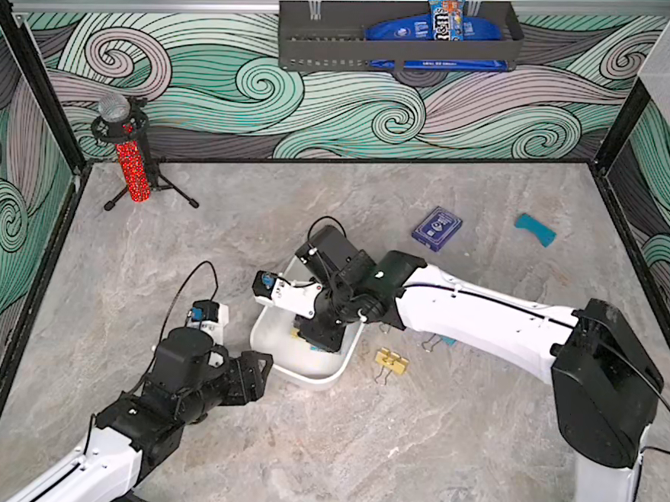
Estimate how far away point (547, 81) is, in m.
1.121
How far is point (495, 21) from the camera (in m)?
0.974
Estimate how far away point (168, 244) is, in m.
1.093
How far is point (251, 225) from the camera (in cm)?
113.1
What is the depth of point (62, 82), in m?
1.121
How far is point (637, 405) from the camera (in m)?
0.499
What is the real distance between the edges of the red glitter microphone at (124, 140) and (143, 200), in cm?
13.0
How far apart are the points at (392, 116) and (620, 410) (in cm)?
82.2
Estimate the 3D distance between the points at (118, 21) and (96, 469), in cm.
78.3
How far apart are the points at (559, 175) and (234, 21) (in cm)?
76.0
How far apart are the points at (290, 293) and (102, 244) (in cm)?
50.3
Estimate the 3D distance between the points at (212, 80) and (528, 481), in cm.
89.9
